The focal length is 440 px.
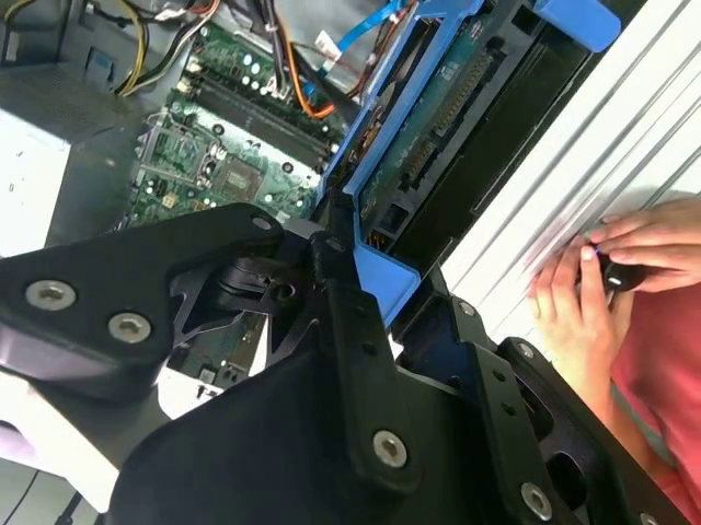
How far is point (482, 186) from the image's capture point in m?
0.122

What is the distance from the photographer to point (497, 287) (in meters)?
0.518

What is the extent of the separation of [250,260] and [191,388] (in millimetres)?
305

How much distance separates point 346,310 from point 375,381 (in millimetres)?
18

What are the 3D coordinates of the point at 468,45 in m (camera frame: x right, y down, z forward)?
(0.033, -0.060, 0.120)

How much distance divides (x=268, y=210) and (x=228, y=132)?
0.285 feet

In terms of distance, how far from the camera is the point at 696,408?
0.586 meters

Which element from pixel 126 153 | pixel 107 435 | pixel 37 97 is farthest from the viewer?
pixel 126 153

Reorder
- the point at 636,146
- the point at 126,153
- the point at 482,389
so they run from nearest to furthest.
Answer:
the point at 482,389 < the point at 126,153 < the point at 636,146

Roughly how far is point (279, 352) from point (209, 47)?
1.208 ft

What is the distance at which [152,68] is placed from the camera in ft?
1.301

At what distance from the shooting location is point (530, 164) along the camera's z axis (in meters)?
0.449

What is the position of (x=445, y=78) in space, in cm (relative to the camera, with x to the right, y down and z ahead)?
(2.8, -5.2, 12.4)

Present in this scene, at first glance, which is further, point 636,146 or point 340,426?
point 636,146

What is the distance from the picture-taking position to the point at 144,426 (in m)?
0.065

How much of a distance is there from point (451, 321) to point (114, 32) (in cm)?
42.7

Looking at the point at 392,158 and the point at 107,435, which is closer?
the point at 107,435

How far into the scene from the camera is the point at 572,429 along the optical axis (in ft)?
0.320

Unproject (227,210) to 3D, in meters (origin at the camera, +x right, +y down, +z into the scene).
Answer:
(-0.030, -0.012, 0.106)

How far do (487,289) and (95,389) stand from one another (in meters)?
0.500

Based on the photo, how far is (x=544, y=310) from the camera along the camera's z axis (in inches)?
19.27

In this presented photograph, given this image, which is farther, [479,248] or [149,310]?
[479,248]

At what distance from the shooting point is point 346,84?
14.00 inches
